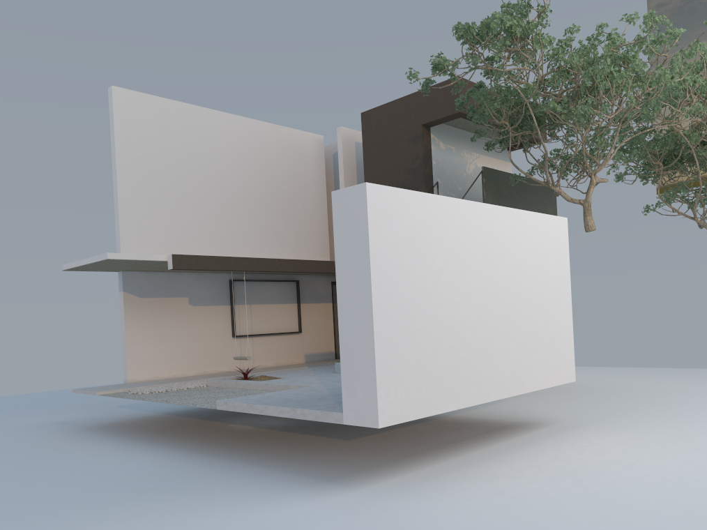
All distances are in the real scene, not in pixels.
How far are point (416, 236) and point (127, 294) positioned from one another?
25.0 ft

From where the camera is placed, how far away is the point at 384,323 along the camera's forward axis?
5.97 meters

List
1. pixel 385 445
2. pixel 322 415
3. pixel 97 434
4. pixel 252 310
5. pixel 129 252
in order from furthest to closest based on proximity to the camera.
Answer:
1. pixel 252 310
2. pixel 129 252
3. pixel 97 434
4. pixel 385 445
5. pixel 322 415

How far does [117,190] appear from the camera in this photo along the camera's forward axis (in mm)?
12176

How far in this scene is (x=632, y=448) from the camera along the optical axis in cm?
710

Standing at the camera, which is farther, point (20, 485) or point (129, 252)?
point (129, 252)

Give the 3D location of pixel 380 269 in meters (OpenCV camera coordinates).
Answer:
(0.26, 0.05, 6.01)

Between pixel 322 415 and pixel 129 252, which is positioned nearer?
pixel 322 415

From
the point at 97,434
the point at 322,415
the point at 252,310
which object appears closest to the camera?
the point at 322,415

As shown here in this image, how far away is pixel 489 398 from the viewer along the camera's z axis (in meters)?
7.14

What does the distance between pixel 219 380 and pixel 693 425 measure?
744 centimetres

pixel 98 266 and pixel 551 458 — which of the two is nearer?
pixel 551 458

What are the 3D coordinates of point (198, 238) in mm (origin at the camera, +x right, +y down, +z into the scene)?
(-3329, -569, 13329)

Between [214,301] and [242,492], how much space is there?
25.5 ft

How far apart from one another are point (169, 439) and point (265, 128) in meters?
8.22

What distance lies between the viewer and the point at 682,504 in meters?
4.99

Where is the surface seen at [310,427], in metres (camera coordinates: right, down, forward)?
(-0.69, 2.61, 9.74)

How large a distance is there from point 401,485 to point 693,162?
13740 mm

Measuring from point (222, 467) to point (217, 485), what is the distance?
0.85 m

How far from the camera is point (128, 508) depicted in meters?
5.70

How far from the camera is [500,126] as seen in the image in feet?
38.3

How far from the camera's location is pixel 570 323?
8.78 meters

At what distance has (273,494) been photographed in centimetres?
595
